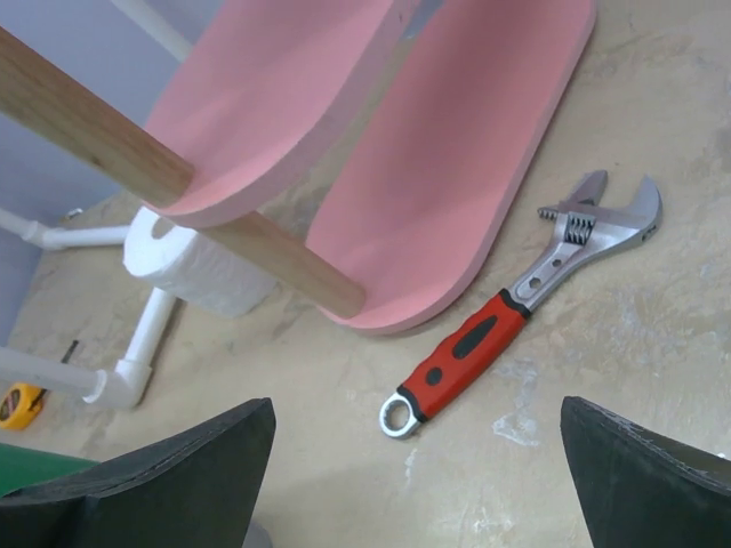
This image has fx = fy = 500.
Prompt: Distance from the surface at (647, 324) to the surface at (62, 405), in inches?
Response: 25.6in

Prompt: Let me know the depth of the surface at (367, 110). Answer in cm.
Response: 54.8cm

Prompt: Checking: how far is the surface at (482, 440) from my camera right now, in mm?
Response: 323mm

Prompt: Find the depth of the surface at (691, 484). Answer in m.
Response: 0.070m

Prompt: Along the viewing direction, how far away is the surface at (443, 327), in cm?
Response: 37.6cm

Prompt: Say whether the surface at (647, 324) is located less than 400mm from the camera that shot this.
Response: yes

